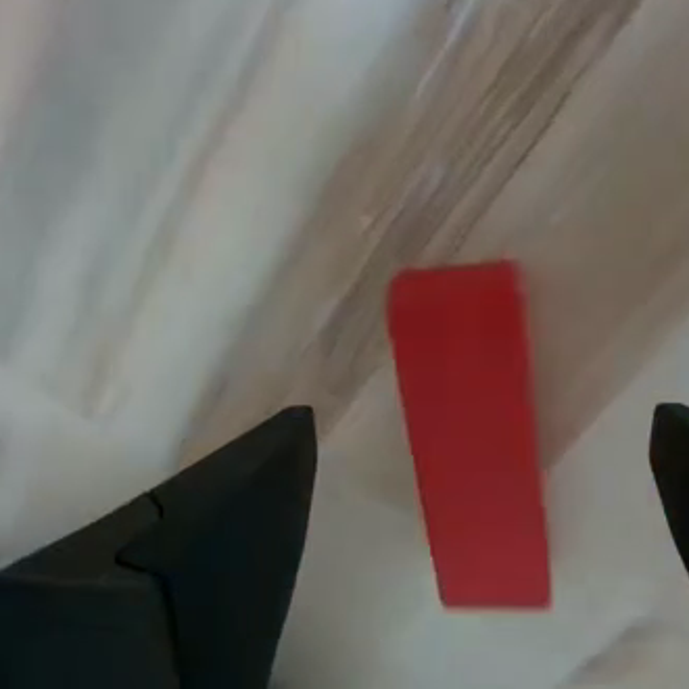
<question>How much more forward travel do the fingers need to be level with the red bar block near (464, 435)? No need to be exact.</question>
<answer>about 2 centimeters</answer>
